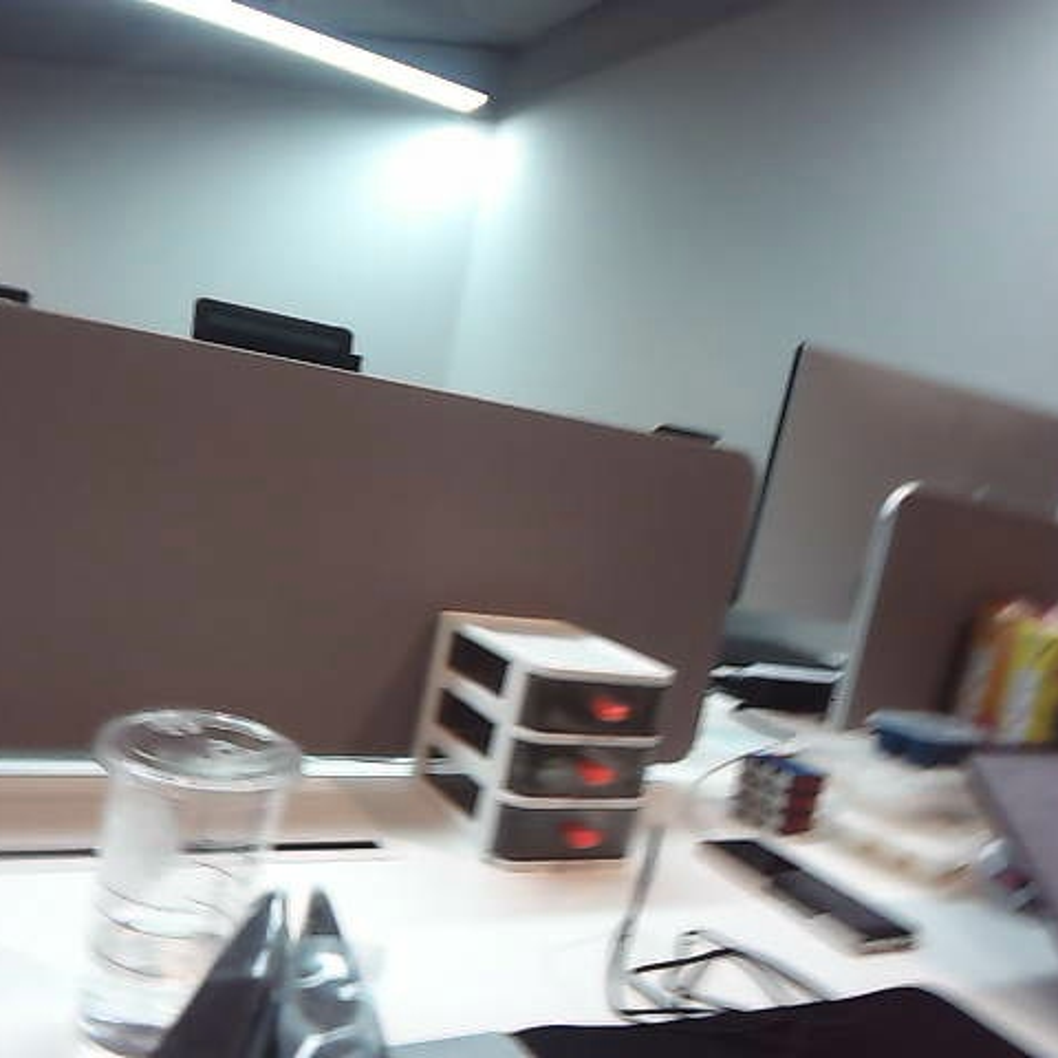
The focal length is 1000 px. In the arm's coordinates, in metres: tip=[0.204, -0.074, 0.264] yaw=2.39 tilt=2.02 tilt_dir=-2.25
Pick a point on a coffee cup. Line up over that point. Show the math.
Coffee cup: at (179, 871)
Going straight down, the gripper lands: below the picture
Error right in the picture ≈ -0.063 m
Error up in the picture ≈ 0.334 m
Picture right, in the arm's axes = (cos(yaw), sin(yaw)) = (cos(2.39), sin(2.39)) = (-0.731, 0.683)
Picture up, in the arm's axes = (-sin(yaw), cos(yaw)) = (-0.683, -0.731)
Move = error right · picture right + error up · picture up = -0.063 · (-0.731, 0.683) + 0.334 · (-0.683, -0.731) = (-0.182, -0.287) m
New position = tip + move = (0.204, -0.074) + (-0.182, -0.287) = (0.022, -0.361) m
Distance to move = √((-0.182)² + (-0.287)²) = 0.340 m
Lined up to begin with (within 0.02 m)? 0.340 ≥ 0.02, so no
